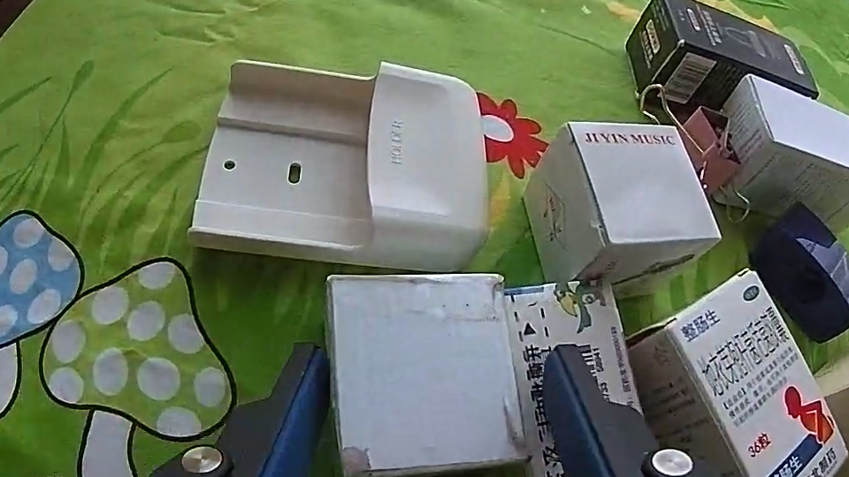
How wide should I open the fingers to get around the plain white box at column 421, row 350? Roughly is fine. Answer in a sentence. The true width of the plain white box at column 421, row 350 is 4 cm.
How far into the scene is the plain white box at column 421, row 350, counting from the camera? Roughly is fine. Answer in a sentence. As far as I can tell, the plain white box at column 421, row 350 is 11 cm from the camera.
